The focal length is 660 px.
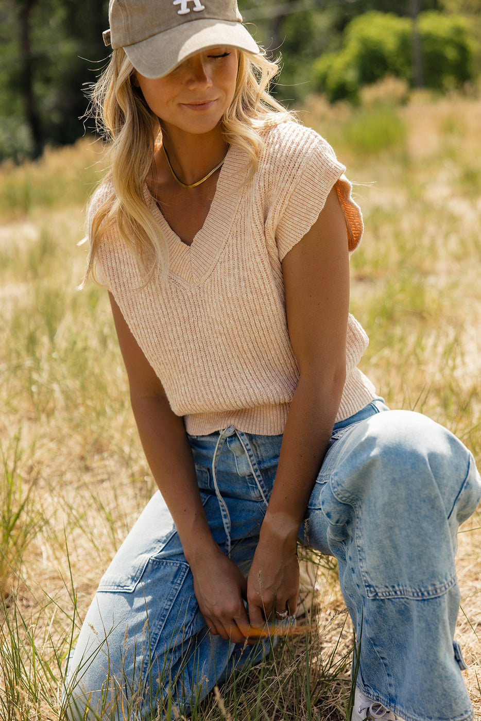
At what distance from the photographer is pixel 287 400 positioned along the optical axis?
142cm

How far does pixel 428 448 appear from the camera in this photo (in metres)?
1.04

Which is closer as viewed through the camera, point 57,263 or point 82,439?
point 82,439

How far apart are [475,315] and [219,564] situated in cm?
228

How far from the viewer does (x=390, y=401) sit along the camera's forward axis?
233 cm

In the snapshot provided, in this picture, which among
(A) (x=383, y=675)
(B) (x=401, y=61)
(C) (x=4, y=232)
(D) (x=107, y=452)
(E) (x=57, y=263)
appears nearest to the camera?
(A) (x=383, y=675)

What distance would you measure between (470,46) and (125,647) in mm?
22889

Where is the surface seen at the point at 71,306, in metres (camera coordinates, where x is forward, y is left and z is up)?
(3.70, 0.94, 0.30)

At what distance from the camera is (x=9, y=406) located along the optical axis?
2.74m

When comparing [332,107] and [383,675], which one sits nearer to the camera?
[383,675]

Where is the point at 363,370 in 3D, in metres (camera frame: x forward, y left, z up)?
(2.64, -0.49, -0.04)

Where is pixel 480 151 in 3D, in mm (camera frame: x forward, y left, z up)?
(6410, -2332, 2027)

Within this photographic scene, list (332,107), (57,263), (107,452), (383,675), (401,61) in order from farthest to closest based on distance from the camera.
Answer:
(401,61) > (332,107) > (57,263) > (107,452) > (383,675)

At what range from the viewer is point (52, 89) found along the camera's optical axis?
2269 cm

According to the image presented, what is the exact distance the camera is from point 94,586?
181cm

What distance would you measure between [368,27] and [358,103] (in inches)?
296

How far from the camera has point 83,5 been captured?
21078 millimetres

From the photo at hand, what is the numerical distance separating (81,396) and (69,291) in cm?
147

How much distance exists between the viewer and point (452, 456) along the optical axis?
105 centimetres

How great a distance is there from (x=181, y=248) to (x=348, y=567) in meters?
0.76

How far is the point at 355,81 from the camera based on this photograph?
2025cm

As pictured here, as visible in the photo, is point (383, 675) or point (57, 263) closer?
point (383, 675)

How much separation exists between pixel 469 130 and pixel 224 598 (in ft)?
24.8
